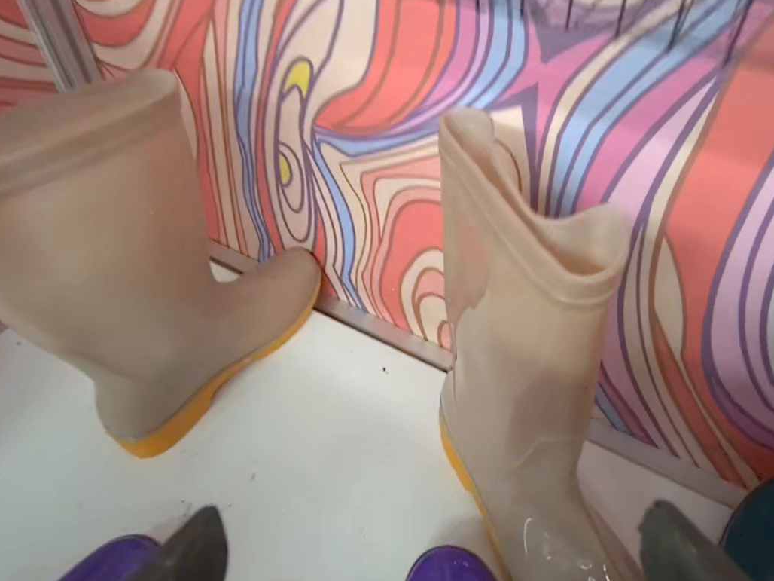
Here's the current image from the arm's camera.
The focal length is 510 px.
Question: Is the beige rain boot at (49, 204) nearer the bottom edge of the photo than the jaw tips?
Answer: No.

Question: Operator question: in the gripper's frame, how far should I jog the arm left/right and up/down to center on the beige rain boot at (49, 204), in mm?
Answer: 230 mm left, 25 mm down.

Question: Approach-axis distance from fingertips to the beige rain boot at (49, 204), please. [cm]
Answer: 21.0 cm.

